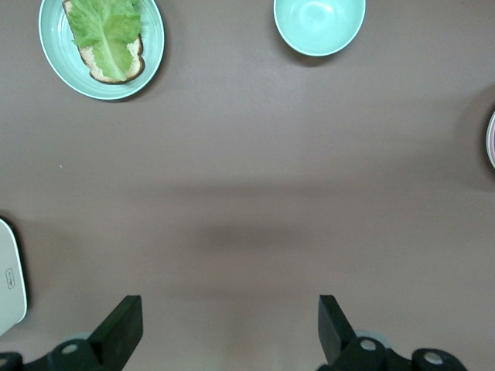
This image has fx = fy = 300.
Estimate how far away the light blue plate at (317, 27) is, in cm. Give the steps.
Physical span ≈ 12.1 cm
Edges: (278, 28), (360, 28)
Span in the image = 360 - 278 = 82 px
Depth = focal length × physical span / span in the image = 300 × 12.1 / 82 = 44.3 cm
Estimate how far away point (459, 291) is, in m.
0.585
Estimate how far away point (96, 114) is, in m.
0.523
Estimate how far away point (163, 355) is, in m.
0.628
